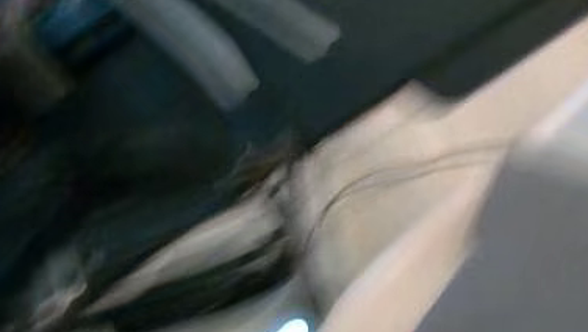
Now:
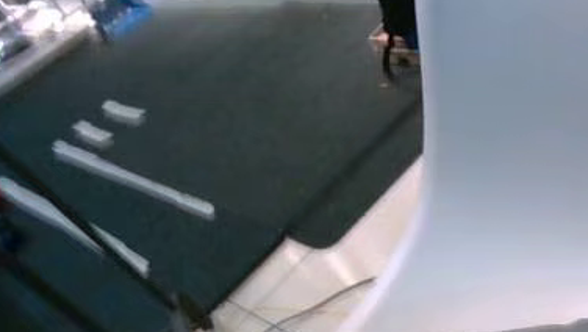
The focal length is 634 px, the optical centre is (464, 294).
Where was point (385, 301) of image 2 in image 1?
[573, 128]
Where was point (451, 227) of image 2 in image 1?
out of view
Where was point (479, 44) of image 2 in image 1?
out of view
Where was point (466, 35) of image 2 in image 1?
out of view
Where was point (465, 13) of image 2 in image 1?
out of view
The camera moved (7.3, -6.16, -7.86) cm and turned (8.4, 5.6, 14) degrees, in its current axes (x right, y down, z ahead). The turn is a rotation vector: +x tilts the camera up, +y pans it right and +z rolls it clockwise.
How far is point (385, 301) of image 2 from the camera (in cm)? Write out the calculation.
Match in image 1: (573, 128)
Lens distortion: small
Without the rotation = (573, 128) rotated by (-8.4, -5.6, -14) degrees = (478, 212)
Disparity in x = 478 - 385 = 93 px
Pixels from centre = 478 - 464 = 14 px
Depth = (focal length × move right - pixels from centre × move ahead) / disparity = (634 × 7.3 - 14 × (-7.86)) / 93 = (4628.2 - (-110.04)) / 93 = 4738.24 / 93 = 50.9 cm
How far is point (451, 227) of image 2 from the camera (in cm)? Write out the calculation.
Match in image 1: out of view, so can't triangulate
Depth by eye ≈ 50.3 cm
